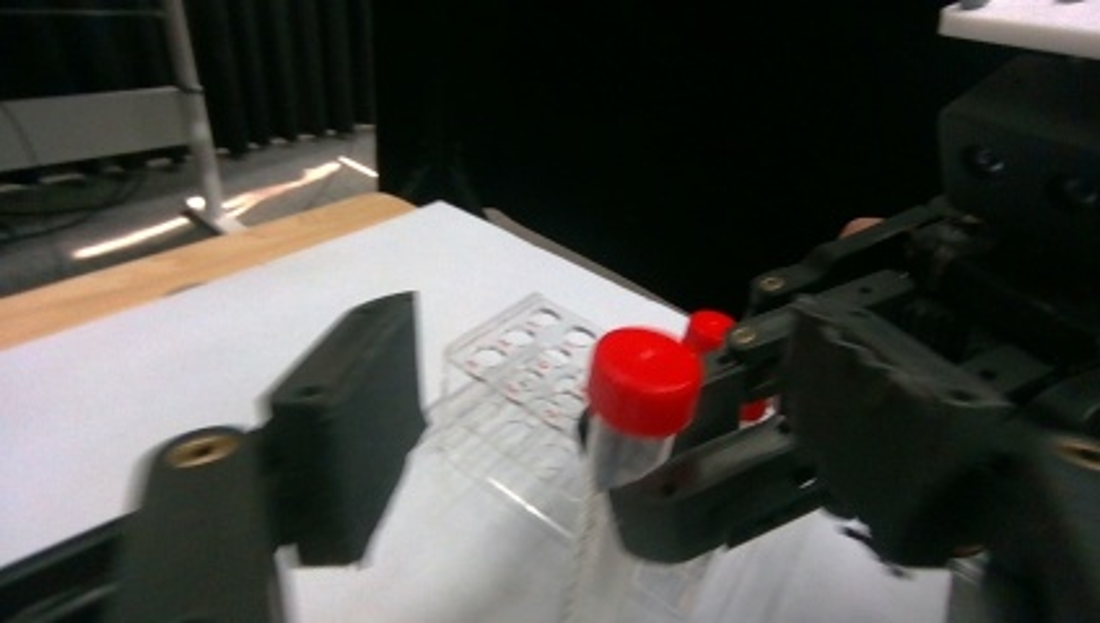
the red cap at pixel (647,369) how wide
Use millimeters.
About 19 mm.
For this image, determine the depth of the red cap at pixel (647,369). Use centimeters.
About 10.4 cm.
